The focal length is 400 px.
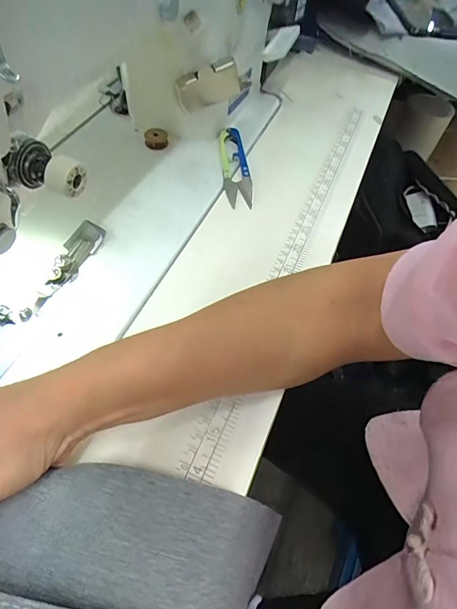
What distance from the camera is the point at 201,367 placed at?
21.7 cm

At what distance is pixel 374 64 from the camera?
1.805ft

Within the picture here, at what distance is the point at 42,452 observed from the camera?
18.5 centimetres

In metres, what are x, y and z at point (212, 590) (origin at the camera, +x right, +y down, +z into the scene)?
(-0.008, 0.147, 0.206)

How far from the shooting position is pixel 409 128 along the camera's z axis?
75.8 centimetres

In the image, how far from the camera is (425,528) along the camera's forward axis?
0.24 metres

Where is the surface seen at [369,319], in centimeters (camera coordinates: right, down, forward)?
(8.6, 0.9, 24.5)

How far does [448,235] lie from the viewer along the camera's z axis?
0.22 metres

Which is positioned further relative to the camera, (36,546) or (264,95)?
(264,95)

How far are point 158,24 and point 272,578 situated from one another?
95.3 cm

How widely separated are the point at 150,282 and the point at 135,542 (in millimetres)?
186

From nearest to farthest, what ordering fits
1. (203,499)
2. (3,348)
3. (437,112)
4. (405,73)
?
(203,499), (3,348), (405,73), (437,112)

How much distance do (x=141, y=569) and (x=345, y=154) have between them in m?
0.42

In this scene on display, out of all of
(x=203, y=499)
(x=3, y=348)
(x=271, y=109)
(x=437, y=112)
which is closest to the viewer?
(x=203, y=499)

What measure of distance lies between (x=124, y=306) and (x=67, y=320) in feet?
0.14

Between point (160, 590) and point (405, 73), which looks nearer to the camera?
point (160, 590)

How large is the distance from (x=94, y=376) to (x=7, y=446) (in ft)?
0.15

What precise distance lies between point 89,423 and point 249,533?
4.38 inches

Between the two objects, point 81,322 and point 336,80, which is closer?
point 81,322

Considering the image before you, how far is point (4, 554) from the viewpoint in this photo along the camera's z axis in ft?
0.62

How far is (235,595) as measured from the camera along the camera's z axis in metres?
0.21

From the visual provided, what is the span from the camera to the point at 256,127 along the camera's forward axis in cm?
45.7

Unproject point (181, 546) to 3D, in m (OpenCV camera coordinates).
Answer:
(-0.024, 0.125, 0.208)
